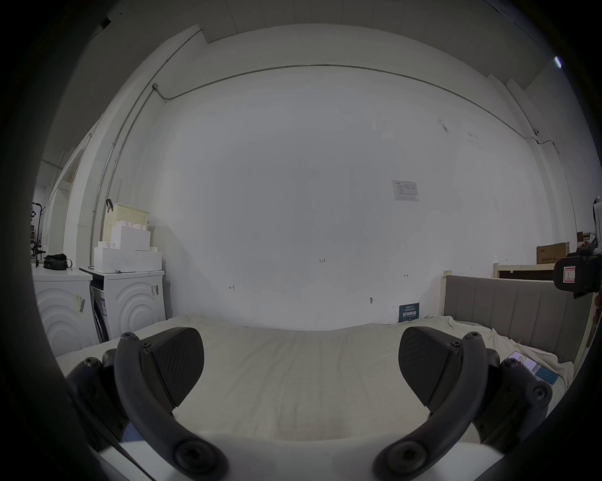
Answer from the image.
[request] What's the range from the camera to pixel (263, 364)? I need it in cm. Answer in JSON.
[reply] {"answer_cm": 63.8}
[request] Judging from the image, how far is pixel (276, 108) from pixel (263, 364)? I need it in cm. Answer in JSON.
[reply] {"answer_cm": 191.0}
[request] What is the depth separation between pixel (209, 324) and pixel (366, 174), the farther of the two? I need it in cm. Answer in JSON.
[reply] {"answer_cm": 19.2}
